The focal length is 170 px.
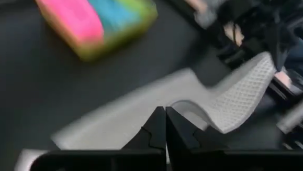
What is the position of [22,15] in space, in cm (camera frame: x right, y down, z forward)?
(-30.9, -16.8, 39.7)

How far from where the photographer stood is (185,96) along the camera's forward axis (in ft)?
1.487

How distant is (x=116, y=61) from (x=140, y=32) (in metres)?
0.140

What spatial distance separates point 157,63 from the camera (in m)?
0.476

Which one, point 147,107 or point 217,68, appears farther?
point 217,68

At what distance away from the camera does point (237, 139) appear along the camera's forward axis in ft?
1.475

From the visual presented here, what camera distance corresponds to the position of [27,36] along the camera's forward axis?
0.375 m

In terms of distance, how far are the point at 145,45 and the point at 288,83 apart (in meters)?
0.568

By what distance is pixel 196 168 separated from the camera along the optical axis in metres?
0.054

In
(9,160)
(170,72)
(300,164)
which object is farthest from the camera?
(170,72)

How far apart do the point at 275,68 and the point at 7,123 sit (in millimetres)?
460

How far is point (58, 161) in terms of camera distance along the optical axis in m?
0.035

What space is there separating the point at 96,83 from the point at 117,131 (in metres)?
0.118

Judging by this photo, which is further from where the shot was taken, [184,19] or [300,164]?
[184,19]

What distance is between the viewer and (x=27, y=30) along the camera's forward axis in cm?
38.2

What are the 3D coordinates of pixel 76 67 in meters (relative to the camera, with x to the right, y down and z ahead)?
(-0.169, -0.041, 0.383)

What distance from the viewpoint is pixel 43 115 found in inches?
12.29

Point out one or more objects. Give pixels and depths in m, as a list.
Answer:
- tray (93, 50): 0.393 m
